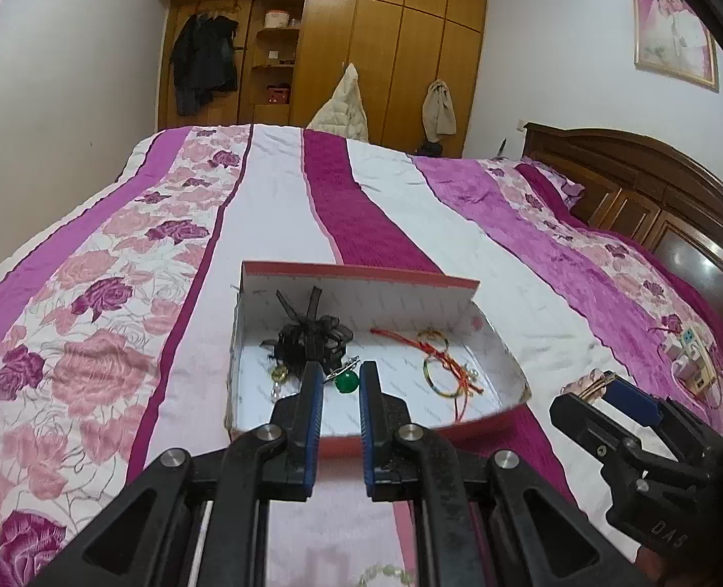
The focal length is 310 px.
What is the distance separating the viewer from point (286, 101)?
2210 millimetres

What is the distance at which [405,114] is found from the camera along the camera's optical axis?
2.323 m

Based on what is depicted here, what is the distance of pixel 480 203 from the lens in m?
1.105

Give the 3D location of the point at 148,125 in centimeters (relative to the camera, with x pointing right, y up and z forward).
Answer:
(-195.4, 159.4, 208.7)

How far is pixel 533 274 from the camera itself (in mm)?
619

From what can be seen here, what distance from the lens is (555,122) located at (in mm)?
1501

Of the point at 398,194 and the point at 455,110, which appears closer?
the point at 398,194

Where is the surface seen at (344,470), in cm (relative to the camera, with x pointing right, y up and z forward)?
(-1.1, -13.8, 21.6)

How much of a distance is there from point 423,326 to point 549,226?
1.042 m

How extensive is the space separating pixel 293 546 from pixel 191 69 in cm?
317.7

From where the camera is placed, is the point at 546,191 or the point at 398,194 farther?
the point at 546,191

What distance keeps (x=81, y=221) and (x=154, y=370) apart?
20.76 inches

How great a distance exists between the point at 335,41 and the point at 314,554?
9.017ft

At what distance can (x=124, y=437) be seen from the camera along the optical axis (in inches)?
7.06

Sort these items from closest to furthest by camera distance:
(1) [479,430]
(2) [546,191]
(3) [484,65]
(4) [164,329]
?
(1) [479,430]
(4) [164,329]
(2) [546,191]
(3) [484,65]

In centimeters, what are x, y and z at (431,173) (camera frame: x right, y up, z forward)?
(28.3, 47.5, 115.1)

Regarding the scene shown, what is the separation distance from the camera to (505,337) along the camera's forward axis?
0.396m

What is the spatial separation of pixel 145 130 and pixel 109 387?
301.1 centimetres

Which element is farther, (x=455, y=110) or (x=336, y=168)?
(x=455, y=110)

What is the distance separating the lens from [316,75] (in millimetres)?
1994

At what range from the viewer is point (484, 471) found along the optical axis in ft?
0.215

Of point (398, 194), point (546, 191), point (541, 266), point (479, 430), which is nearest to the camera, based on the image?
point (479, 430)

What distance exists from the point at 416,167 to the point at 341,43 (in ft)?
5.442
